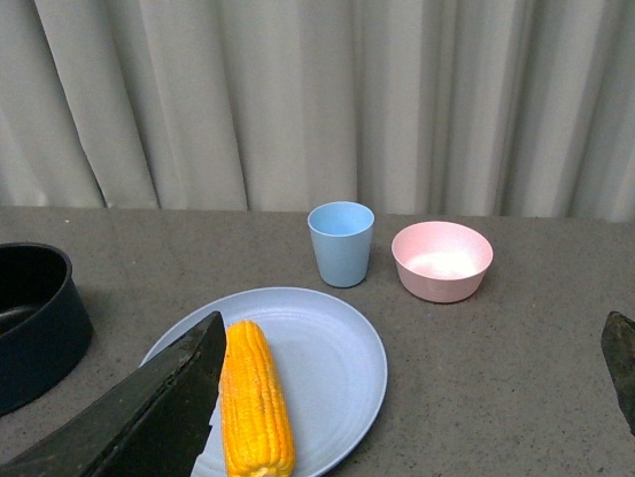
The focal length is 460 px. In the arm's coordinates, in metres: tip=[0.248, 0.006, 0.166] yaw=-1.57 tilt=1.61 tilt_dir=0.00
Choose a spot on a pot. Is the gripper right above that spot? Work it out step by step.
Pot: pixel (45, 341)
Spot straight below the gripper: below the image
Gap right in the image ≈ -0.303 m
Gap up in the image ≈ 0.231 m
Image right, in the arm's axes = (cos(yaw), sin(yaw)) = (cos(-1.57), sin(-1.57)) = (0.001, -1.000)
Image up, in the arm's axes = (-sin(yaw), cos(yaw)) = (1.000, 0.001)
Move = gap right × image right + gap up × image up = -0.303 × (0.001, -1.000) + 0.231 × (1.000, 0.001) = (0.231, 0.303) m
Goal = tip + move = (0.248, 0.006) + (0.231, 0.303) = (0.479, 0.309) m
Distance to move = √(0.231² + 0.303²) = 0.381 m
Lined up (within 0.02 m)? 0.381 ≥ 0.02, so no
